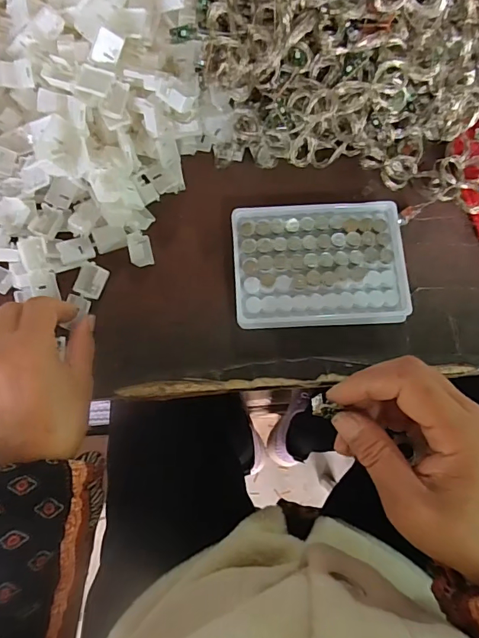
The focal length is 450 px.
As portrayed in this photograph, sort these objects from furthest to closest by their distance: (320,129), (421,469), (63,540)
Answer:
1. (320,129)
2. (63,540)
3. (421,469)

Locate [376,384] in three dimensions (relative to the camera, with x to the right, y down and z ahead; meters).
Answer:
(0.072, 0.034, 0.236)

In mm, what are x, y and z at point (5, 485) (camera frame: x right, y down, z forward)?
(-131, 93, 248)

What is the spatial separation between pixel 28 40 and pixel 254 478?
0.904 meters

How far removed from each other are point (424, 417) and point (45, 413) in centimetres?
21.5

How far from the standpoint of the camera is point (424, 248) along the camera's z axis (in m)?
0.376

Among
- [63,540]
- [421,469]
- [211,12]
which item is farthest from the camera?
[211,12]

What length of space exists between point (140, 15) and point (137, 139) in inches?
3.37

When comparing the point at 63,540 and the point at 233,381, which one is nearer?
the point at 63,540

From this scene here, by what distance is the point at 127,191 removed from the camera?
1.170 ft

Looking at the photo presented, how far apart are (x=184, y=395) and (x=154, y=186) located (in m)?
0.173

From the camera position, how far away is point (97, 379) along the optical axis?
339 millimetres

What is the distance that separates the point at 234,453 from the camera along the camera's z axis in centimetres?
51.4

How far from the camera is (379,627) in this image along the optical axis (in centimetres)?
23.2

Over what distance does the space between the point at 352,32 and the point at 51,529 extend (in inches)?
14.86

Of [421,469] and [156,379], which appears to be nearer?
[421,469]

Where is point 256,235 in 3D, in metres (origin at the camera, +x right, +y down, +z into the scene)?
(0.013, -0.065, 0.351)

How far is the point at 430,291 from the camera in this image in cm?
36.4

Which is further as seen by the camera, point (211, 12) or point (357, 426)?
point (211, 12)

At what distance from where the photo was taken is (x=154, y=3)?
338 mm

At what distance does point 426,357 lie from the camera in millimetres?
355

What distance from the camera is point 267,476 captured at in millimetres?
1009

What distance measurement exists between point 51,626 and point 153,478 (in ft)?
0.667
